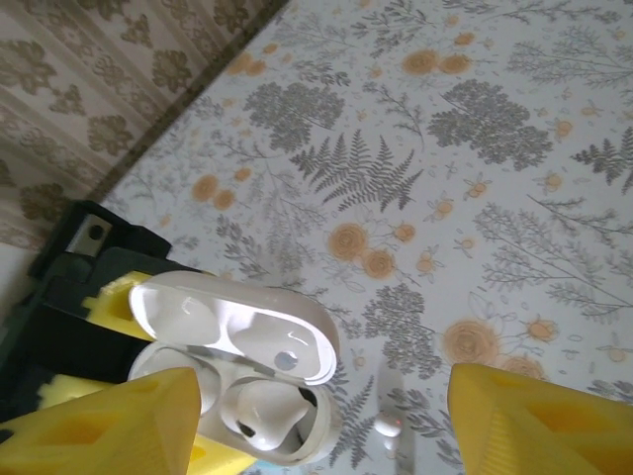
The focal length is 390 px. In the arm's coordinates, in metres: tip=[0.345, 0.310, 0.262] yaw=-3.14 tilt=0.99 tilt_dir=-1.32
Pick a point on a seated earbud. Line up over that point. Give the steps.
Seated earbud: at (262, 408)
Where the gripper would land: (324, 384)
Error right in the image: about -0.016 m
Error up in the image: about -0.005 m
Image right, in the arm's axes = (cos(yaw), sin(yaw)) = (cos(-3.14), sin(-3.14)) = (-1.000, -0.002)
Image up, in the arm's axes = (-sin(yaw), cos(yaw)) = (0.002, -1.000)
Move = error right * image right + error up * image up = -0.016 * (-1.000, -0.002) + (-0.005) * (0.002, -1.000) = (0.016, 0.005) m
Target = tip + move = (0.345, 0.310) + (0.016, 0.005) = (0.361, 0.315) m
Length of the move = sqrt(0.016^2 + 0.005^2) = 0.017 m
Lined up before the move (within 0.02 m)? 0.017 < 0.02, so yes
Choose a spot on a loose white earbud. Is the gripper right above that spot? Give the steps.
Loose white earbud: at (387, 425)
Where the gripper would land: (324, 384)
Error right in the image: about -0.033 m (measured parallel to the ground, though from here the point appears right of the landing spot)
Error up in the image: about 0.001 m
Image right, in the arm's axes = (cos(yaw), sin(yaw)) = (cos(-3.14), sin(-3.14)) = (-1.000, -0.002)
Image up, in the arm's axes = (-sin(yaw), cos(yaw)) = (0.002, -1.000)
Move = error right * image right + error up * image up = -0.033 * (-1.000, -0.002) + 0.001 * (0.002, -1.000) = (0.033, -0.001) m
Target = tip + move = (0.345, 0.310) + (0.033, -0.001) = (0.378, 0.309) m
Length of the move = sqrt(0.033^2 + (-0.001)^2) = 0.033 m
Lined up (within 0.02 m)? 0.033 >= 0.02, so no
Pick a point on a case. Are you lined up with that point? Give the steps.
Case: at (331, 422)
Where the gripper would land: (324, 384)
Error right in the image: about -0.002 m
Error up in the image: about -0.008 m
Image right, in the arm's axes = (cos(yaw), sin(yaw)) = (cos(-3.14), sin(-3.14)) = (-1.000, -0.002)
Image up, in the arm's axes = (-sin(yaw), cos(yaw)) = (0.002, -1.000)
Move = error right * image right + error up * image up = -0.002 * (-1.000, -0.002) + (-0.008) * (0.002, -1.000) = (0.002, 0.008) m
Target = tip + move = (0.345, 0.310) + (0.002, 0.008) = (0.347, 0.318) m
Length of the move = sqrt(0.002^2 + 0.008^2) = 0.008 m
Lined up (within 0.02 m)? 0.008 < 0.02, so yes
